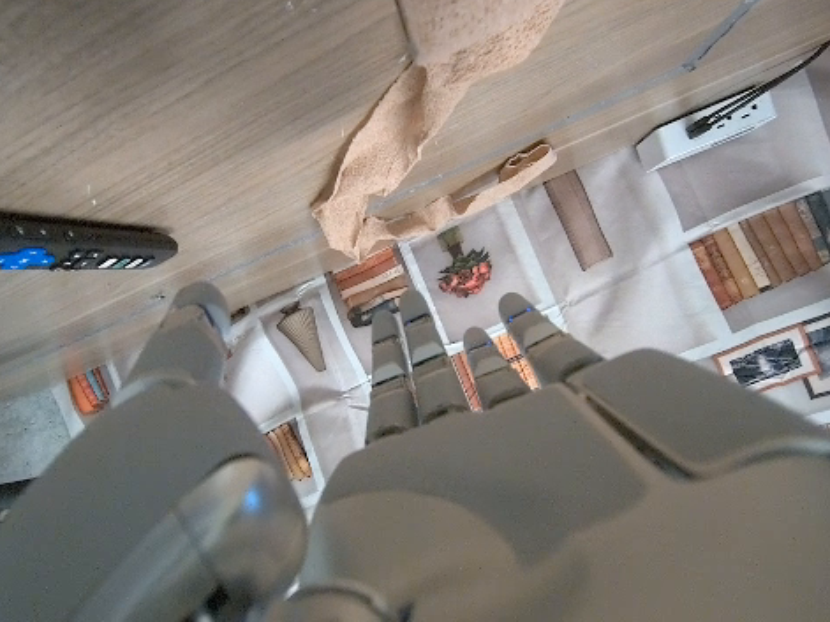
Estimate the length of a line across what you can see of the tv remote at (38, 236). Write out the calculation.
Actual size ≈ 3.0 cm
Edges: (38, 215), (38, 268)
Size in pixels = 268 - 215 = 53 px
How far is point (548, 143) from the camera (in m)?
0.448
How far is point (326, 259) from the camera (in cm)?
62.9
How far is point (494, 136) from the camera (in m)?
0.363
